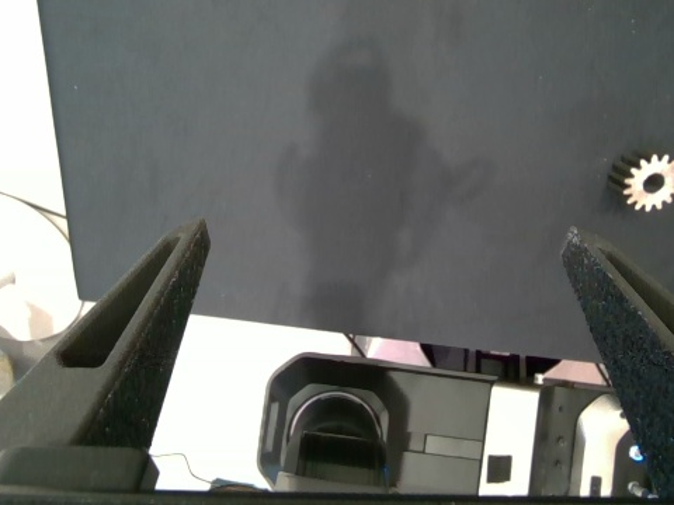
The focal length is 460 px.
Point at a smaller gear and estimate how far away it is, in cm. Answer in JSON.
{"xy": [646, 180], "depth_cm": 33.8}
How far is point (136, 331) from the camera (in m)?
0.083
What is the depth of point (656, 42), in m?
0.316
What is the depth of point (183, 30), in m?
0.322
